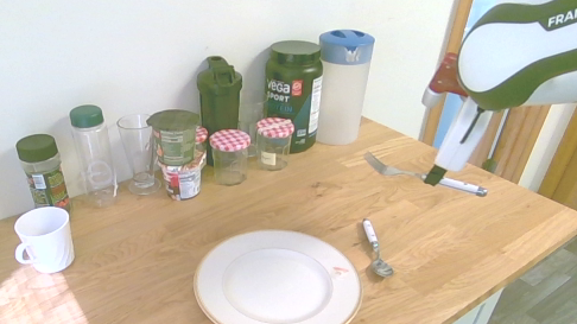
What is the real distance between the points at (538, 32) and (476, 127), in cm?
16.7
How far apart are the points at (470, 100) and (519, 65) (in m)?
0.171
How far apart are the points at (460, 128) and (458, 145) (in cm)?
2.1
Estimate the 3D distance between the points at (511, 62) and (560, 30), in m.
0.045
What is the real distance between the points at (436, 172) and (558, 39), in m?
0.332
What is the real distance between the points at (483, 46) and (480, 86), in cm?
3.6
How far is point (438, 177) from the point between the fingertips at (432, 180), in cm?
2.7
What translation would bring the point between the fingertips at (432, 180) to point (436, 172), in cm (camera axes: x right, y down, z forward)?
-0.8, -0.9, -3.1
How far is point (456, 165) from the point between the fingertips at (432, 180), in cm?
15.2
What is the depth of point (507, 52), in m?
0.428
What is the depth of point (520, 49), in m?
0.418
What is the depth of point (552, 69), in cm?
40.1
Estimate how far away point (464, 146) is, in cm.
57.7
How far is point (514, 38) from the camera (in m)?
0.422
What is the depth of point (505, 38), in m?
0.429
